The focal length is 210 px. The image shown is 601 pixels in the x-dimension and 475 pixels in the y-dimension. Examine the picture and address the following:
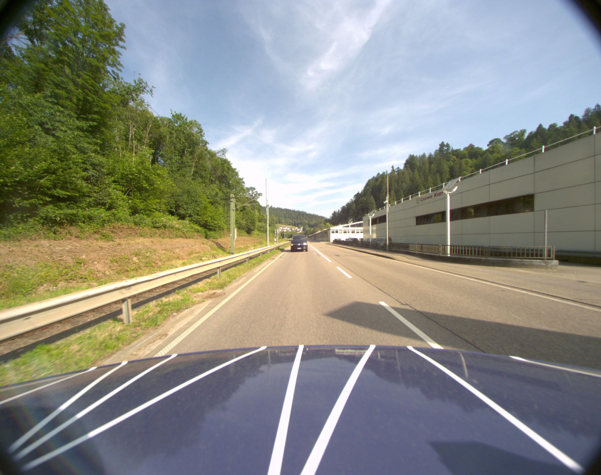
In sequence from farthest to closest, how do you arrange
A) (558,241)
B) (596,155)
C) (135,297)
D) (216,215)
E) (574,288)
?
(216,215)
(558,241)
(596,155)
(574,288)
(135,297)

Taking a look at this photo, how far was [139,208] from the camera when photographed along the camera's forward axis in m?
19.0

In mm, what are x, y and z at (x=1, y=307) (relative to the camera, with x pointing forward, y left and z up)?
(7298, 10368, -2329)

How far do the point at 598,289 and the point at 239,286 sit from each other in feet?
34.9

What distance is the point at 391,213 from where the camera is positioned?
3678cm

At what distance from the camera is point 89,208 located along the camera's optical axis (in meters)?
16.6

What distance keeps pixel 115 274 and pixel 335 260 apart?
1348 centimetres

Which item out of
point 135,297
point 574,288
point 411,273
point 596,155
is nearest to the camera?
point 135,297

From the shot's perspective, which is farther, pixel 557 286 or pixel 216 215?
pixel 216 215

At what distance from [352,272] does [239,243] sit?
31991 millimetres

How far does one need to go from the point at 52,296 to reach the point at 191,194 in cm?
2436

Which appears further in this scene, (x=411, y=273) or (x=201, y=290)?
(x=411, y=273)

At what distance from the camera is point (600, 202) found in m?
11.3

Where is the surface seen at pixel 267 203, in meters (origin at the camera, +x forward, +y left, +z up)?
(18.76, 3.05, 3.18)

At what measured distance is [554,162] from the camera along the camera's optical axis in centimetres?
1330

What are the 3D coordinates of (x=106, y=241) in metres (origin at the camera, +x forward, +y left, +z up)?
(14.62, 13.54, -0.13)

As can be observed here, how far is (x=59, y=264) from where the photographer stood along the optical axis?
10.5 metres

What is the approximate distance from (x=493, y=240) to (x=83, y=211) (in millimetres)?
31525

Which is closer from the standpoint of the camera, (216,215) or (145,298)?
(145,298)

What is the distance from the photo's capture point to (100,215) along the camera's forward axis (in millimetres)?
15279

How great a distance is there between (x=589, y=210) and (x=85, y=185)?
29.9m

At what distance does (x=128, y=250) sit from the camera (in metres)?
14.8

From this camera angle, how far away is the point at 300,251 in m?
24.3
